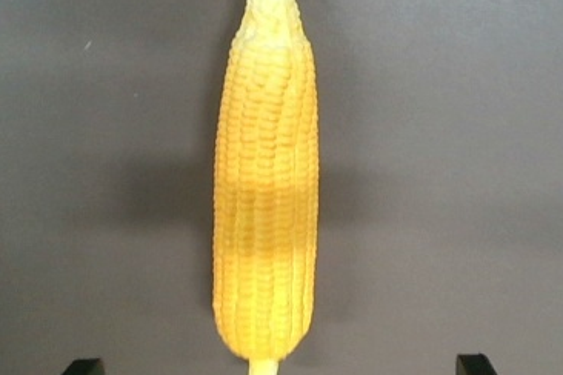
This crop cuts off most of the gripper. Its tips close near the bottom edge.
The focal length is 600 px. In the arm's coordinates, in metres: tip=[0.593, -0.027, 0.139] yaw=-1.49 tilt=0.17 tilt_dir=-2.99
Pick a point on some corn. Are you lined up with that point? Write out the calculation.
Corn: at (266, 191)
Going straight down, the gripper lands at: (291, 227)
Gap right in the image ≈ -0.010 m
Gap up in the image ≈ 0.018 m
Image right, in the arm's axes = (cos(yaw), sin(yaw)) = (cos(-1.49), sin(-1.49)) = (0.081, -0.997)
Image up, in the arm's axes = (-sin(yaw), cos(yaw)) = (0.997, 0.081)
Move = gap right × image right + gap up × image up = -0.010 × (0.081, -0.997) + 0.018 × (0.997, 0.081) = (0.017, 0.011) m
Goal = tip + move = (0.593, -0.027) + (0.017, 0.011) = (0.610, -0.016) m
Distance to move = √(0.017² + 0.011²) = 0.02025 m
Lined up (within 0.02 m)? 0.02025 ≥ 0.02, so no
